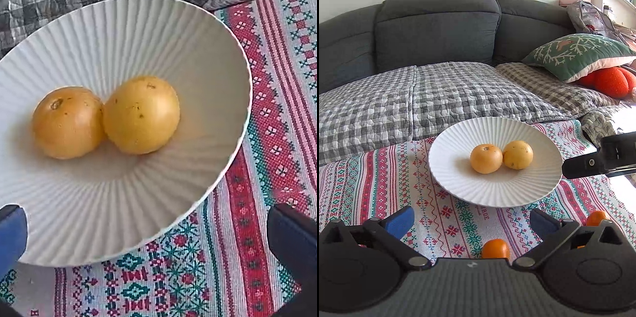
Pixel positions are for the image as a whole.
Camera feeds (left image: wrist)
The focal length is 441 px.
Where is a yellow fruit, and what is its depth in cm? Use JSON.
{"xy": [141, 115], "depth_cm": 25.5}
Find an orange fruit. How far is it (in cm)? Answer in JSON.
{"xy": [68, 122], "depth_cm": 27.6}
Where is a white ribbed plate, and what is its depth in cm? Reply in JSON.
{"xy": [32, 180], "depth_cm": 29.1}
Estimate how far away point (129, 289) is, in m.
0.237
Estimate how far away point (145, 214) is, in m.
0.233
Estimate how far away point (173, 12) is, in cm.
31.4
